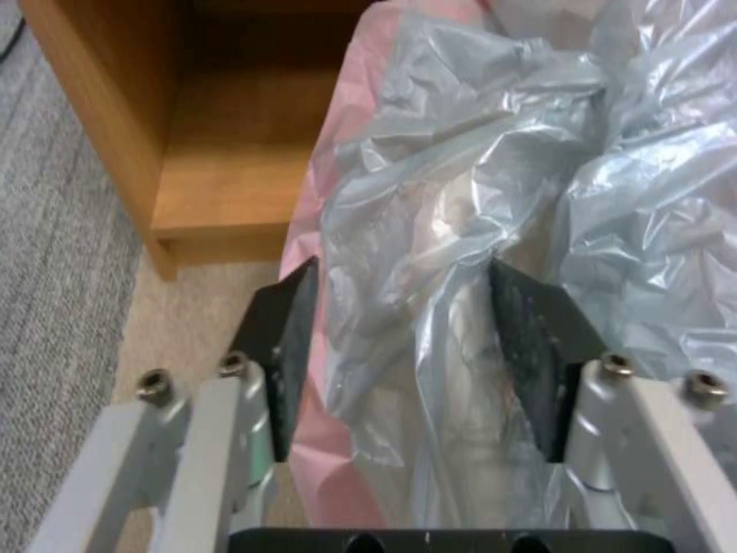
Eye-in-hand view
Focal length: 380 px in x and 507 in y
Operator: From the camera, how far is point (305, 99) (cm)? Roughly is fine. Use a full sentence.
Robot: The depth of point (305, 99) is 46 centimetres.
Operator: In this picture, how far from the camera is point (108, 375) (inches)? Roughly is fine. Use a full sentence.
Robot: Point (108, 375) has a depth from the camera of 15 inches.
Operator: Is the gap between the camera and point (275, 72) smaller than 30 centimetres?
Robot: No
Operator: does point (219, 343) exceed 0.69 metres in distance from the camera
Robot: No
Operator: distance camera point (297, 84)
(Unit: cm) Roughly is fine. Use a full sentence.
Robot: Relative to the camera, point (297, 84) sits at a depth of 47 centimetres.
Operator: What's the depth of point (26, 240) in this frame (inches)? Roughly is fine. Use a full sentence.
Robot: From the viewpoint of this photo, point (26, 240) is 17 inches away.
